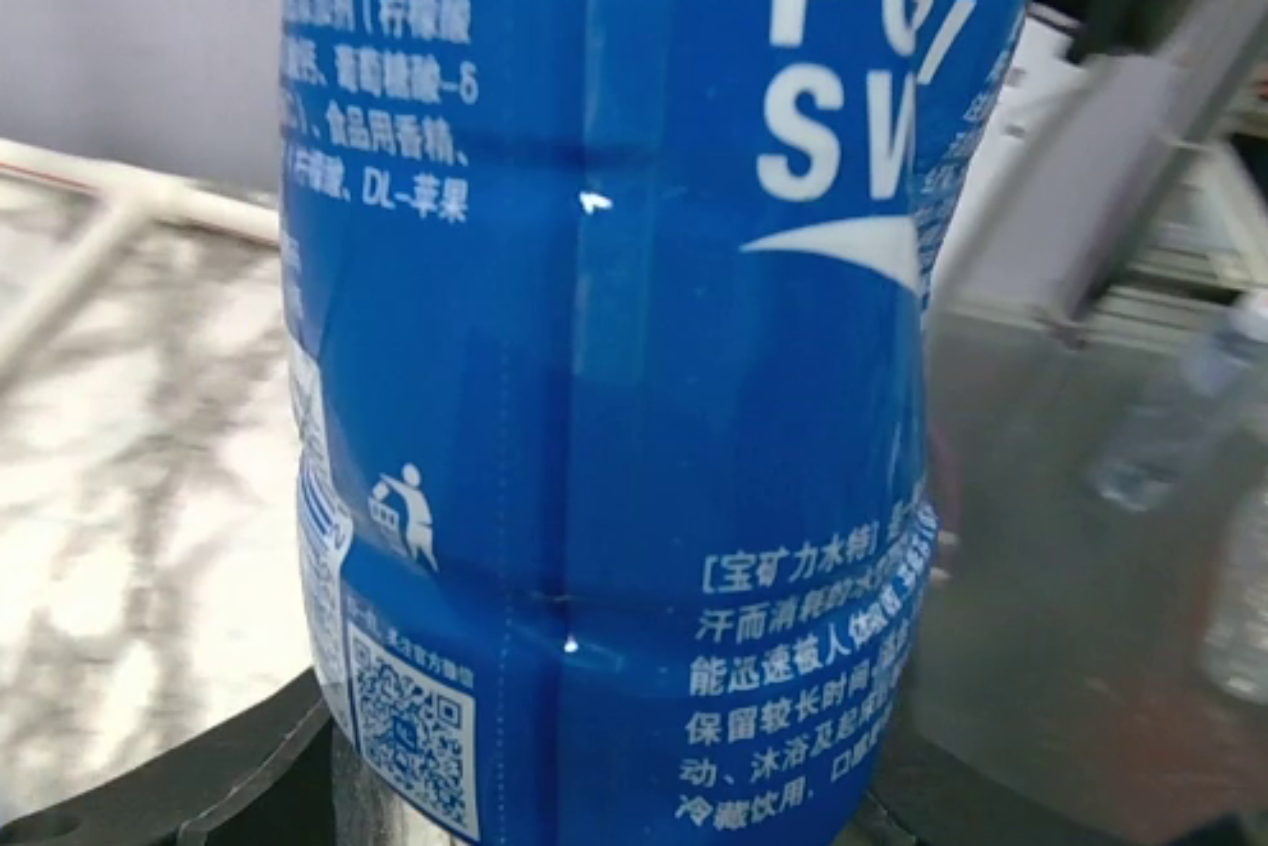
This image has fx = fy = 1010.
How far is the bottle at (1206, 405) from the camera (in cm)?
67.0
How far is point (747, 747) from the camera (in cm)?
6.8
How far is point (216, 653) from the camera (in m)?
0.550
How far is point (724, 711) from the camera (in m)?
0.066
